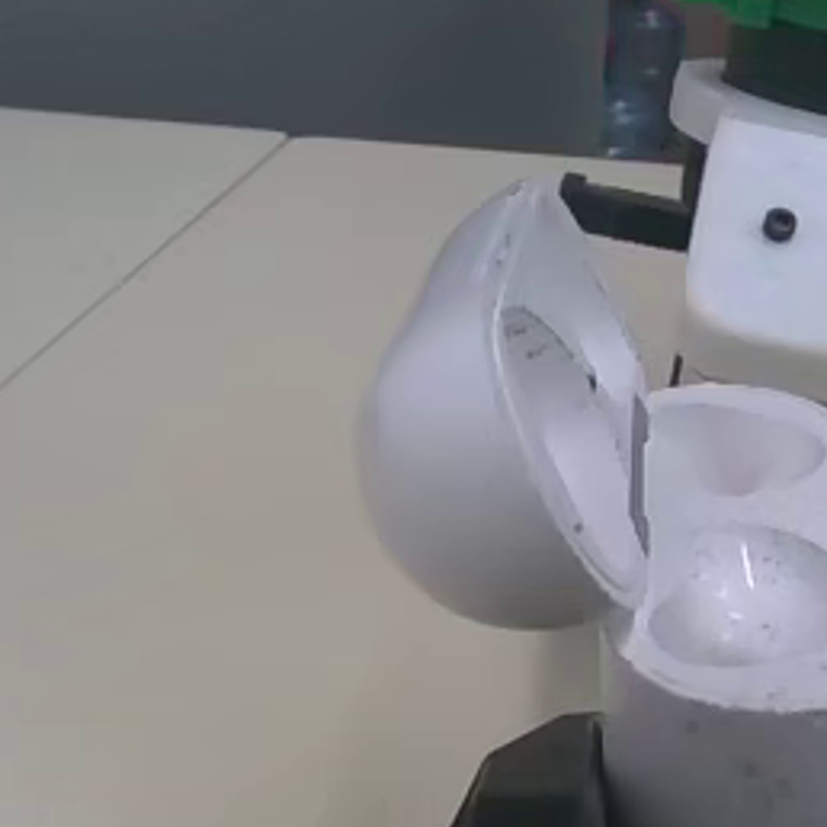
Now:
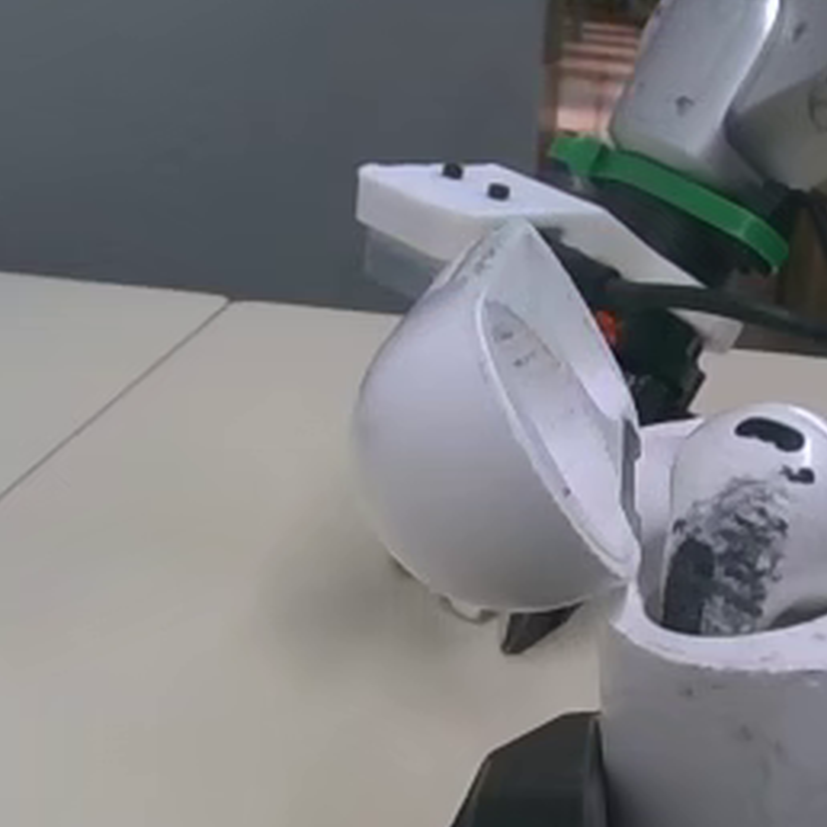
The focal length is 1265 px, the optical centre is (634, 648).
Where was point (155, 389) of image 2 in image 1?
[216, 229]
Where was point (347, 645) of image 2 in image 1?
hidden
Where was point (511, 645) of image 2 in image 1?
hidden
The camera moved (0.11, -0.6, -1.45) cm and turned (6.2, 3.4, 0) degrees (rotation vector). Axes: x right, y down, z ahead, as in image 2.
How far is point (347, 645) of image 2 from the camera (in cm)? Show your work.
Match in image 1: hidden, so can't triangulate
Depth ~ 36.0 cm
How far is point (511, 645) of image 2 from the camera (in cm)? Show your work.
Match in image 1: hidden, so can't triangulate
Depth ~ 36.4 cm
